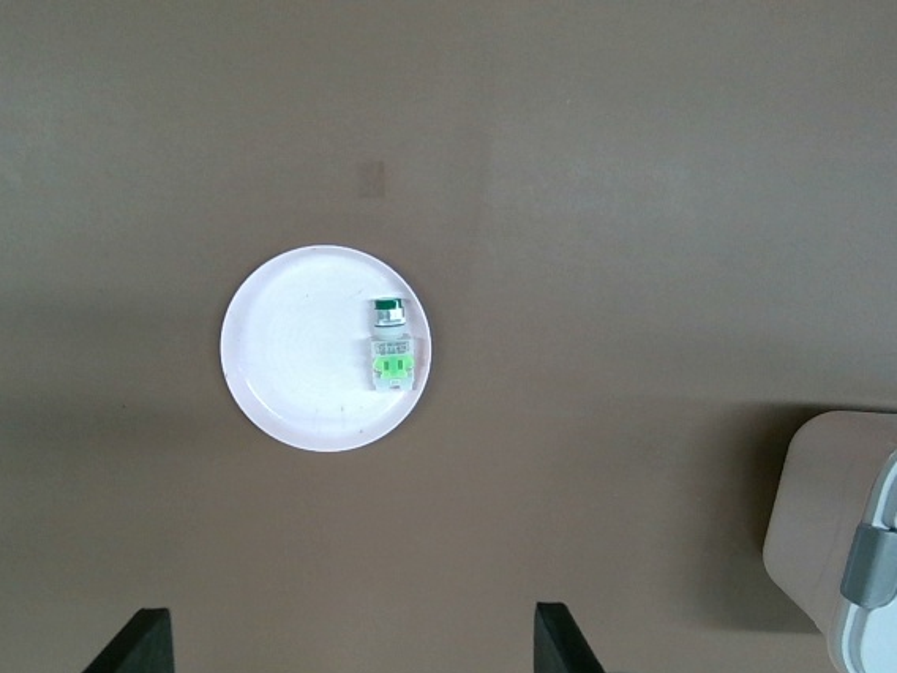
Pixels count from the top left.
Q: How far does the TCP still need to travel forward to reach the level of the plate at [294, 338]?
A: 39.2 centimeters
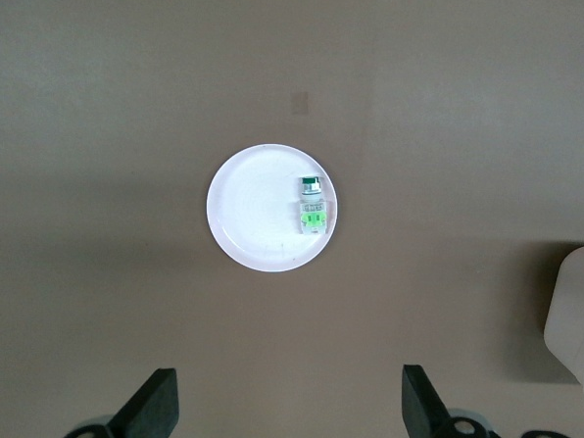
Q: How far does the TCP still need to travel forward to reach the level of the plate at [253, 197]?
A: 39.1 centimeters
